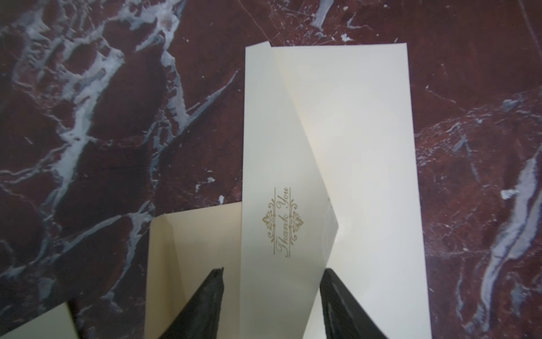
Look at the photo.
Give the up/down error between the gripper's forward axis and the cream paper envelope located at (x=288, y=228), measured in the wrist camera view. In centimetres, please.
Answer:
Up 0.2 centimeters
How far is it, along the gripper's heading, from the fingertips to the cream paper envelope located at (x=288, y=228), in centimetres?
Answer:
2.9 centimeters
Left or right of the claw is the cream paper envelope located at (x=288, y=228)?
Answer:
Right
